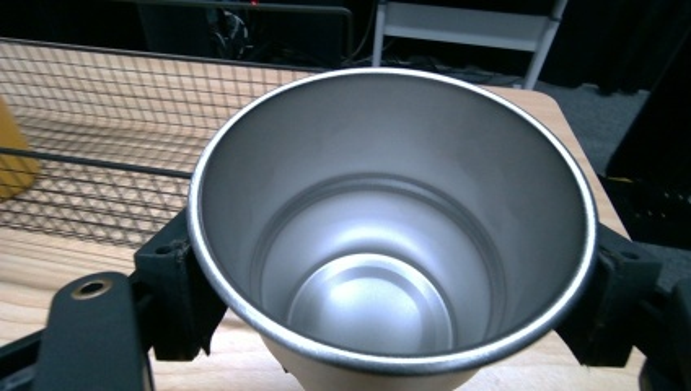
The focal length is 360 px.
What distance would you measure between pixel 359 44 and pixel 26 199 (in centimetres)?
190.0

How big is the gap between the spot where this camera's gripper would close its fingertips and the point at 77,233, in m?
0.238

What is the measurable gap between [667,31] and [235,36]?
6.578 ft

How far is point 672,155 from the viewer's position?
3.324 feet

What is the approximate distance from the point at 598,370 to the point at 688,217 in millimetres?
1209

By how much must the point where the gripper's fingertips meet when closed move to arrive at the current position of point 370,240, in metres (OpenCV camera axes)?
(0.000, 0.008, 0.005)

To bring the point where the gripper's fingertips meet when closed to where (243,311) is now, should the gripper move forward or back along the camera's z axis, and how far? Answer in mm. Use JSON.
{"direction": "back", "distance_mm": 61}

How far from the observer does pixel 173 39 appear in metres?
1.347

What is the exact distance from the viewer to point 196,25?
1.402 meters

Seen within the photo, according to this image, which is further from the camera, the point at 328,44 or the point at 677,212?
the point at 328,44

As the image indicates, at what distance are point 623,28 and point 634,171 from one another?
98.3 centimetres

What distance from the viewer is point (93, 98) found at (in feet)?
1.260

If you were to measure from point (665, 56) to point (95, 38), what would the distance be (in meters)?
2.427

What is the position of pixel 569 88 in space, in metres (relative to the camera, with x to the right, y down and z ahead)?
(1.173, -0.556, 1.837)

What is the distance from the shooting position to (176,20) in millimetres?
1331

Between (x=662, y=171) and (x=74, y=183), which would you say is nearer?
(x=74, y=183)

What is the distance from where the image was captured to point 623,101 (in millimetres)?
1738

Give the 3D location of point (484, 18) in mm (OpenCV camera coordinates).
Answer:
(616, -778, 1551)

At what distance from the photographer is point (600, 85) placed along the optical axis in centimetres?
183.1

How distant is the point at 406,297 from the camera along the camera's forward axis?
111 mm

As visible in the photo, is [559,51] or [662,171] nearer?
[662,171]

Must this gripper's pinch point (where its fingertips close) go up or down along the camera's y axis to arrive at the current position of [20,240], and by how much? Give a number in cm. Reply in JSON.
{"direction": "down", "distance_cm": 2.4}

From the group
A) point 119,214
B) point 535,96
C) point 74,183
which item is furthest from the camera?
point 535,96

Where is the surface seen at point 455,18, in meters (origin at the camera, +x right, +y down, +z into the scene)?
(0.493, -0.788, 1.573)

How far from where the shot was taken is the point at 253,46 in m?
1.805

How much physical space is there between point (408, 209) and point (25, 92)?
482 millimetres

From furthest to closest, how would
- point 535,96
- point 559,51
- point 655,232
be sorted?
point 559,51 → point 655,232 → point 535,96
